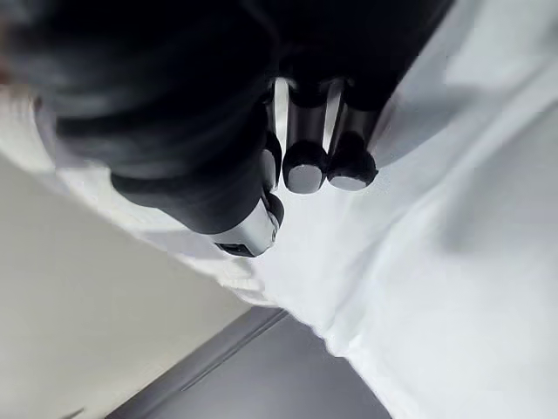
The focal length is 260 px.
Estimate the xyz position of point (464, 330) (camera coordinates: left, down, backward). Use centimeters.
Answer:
(-9.9, 5.7, -13.5)

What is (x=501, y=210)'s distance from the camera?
0.11m

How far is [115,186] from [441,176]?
0.453ft

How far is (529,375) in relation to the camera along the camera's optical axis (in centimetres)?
10.9

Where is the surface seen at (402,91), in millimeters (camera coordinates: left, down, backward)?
(-61, -60, -124)

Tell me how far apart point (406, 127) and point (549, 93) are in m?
0.05

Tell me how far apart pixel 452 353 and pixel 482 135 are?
0.11 m

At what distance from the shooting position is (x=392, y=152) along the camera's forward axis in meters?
0.14

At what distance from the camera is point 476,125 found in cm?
10.8

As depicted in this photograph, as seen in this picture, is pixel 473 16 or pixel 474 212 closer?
pixel 473 16

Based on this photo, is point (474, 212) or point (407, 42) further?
point (474, 212)

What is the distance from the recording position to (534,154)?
0.10m

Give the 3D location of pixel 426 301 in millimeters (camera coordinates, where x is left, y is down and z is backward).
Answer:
(-90, 48, -154)

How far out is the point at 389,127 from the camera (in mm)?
137

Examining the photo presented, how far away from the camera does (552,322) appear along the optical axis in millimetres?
97

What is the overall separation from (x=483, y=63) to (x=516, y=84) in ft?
0.04

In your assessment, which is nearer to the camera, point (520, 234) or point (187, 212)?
point (187, 212)

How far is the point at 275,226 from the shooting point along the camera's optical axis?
0.12 m

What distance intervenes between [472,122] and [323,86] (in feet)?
0.22

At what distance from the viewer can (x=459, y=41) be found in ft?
0.32

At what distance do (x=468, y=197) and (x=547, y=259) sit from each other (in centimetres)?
3.7
